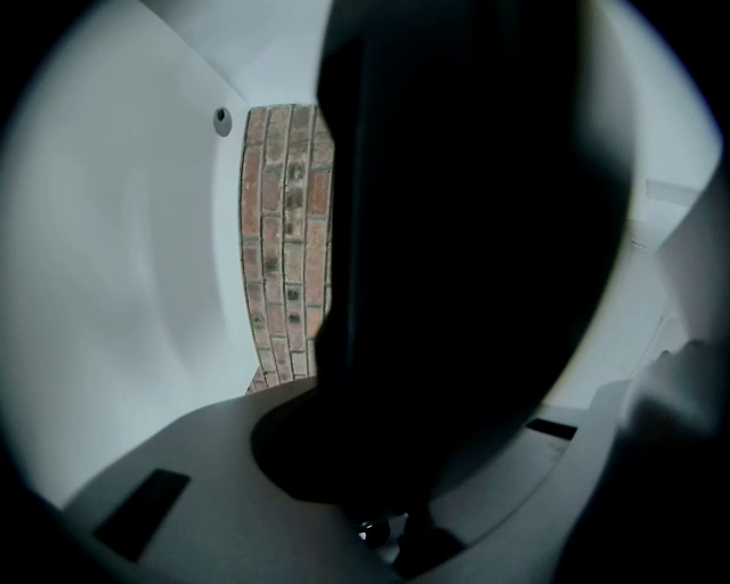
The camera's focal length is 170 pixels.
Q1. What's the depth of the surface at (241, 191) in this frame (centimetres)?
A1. 38.6 centimetres

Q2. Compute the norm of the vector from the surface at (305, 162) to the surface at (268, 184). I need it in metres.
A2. 0.117 metres

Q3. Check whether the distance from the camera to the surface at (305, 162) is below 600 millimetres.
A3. yes

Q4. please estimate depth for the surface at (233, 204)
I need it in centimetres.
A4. 38.0 centimetres

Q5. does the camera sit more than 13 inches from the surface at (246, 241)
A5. yes

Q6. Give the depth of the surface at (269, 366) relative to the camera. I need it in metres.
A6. 0.618 metres

